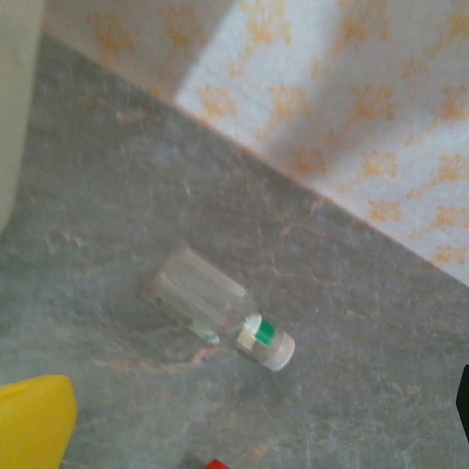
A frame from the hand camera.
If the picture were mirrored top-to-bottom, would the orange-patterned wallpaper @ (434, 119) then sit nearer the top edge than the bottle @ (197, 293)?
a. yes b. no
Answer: b.
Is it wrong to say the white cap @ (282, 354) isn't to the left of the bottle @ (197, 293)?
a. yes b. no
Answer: b.
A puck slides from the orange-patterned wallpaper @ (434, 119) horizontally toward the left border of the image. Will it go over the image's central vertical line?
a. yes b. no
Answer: a.
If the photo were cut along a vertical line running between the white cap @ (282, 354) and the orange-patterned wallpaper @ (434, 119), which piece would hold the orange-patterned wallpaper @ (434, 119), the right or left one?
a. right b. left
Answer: a.
